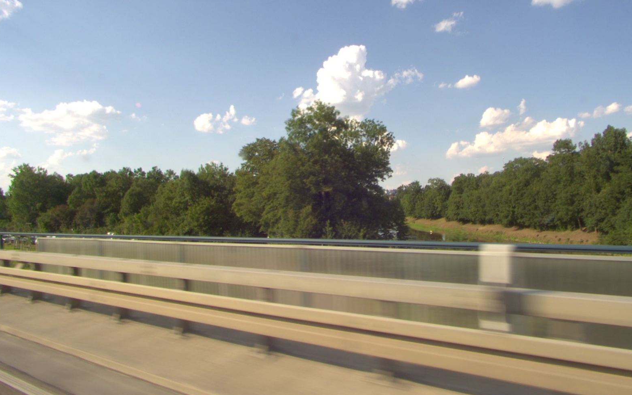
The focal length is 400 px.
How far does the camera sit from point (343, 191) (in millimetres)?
48911

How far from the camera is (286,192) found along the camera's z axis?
46.5 m

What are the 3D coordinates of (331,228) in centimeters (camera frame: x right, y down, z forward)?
(166, 329, 4303)

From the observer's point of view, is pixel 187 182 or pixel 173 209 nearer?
pixel 187 182

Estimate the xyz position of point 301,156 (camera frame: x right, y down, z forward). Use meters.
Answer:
(-1.69, -4.56, 46.53)

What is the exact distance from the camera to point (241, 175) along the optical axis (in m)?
61.7

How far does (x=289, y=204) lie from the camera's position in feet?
162

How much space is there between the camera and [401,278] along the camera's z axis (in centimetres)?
418

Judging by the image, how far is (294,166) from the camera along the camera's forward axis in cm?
4623

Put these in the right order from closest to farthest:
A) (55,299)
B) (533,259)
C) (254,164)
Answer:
(533,259)
(55,299)
(254,164)

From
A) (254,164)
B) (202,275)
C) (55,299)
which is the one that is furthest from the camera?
(254,164)

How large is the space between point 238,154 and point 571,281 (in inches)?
2411

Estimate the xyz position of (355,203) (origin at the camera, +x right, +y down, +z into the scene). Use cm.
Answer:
(520, 82, 5239)

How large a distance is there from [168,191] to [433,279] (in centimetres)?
8326

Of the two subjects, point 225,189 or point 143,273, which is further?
point 225,189

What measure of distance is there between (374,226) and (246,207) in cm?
1765

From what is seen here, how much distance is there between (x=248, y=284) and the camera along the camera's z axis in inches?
160

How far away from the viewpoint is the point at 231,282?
13.9 ft

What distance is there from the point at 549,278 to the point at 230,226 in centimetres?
7298

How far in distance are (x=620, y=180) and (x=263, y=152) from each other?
226ft

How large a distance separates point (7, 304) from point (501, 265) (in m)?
7.86

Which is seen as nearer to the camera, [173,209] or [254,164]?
[254,164]

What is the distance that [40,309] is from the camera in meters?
6.38
